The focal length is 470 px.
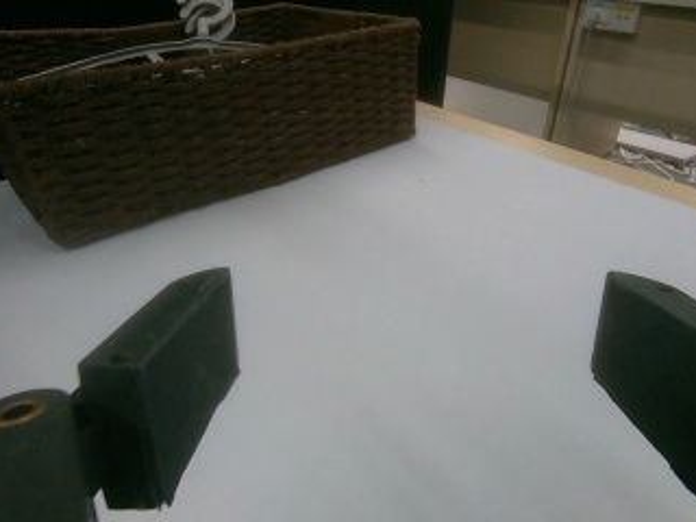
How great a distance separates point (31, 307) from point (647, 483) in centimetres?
36.2

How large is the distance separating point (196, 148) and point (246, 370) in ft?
0.693

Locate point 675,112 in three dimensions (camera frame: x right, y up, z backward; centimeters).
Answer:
(103.9, 47.3, -144.0)

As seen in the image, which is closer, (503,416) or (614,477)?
(614,477)

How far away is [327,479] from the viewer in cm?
21.1

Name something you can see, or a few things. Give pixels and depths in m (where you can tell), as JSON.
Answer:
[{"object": "hanger hook", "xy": [203, 14]}, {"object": "basket", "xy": [227, 107], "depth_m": 0.394}]

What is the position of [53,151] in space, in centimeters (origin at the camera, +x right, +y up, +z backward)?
(-20.3, 7.6, -33.5)

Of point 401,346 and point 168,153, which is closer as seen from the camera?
point 401,346

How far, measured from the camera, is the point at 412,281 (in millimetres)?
325

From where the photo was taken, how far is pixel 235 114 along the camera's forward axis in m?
0.401

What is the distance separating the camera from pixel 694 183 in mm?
1885

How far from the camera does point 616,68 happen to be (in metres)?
1.524

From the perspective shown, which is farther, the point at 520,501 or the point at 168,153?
the point at 168,153

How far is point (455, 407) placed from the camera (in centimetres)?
23.9

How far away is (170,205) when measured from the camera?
1.311 ft

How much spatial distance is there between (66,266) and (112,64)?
310 mm

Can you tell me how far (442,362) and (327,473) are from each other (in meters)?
0.089

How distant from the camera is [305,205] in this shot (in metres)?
0.420
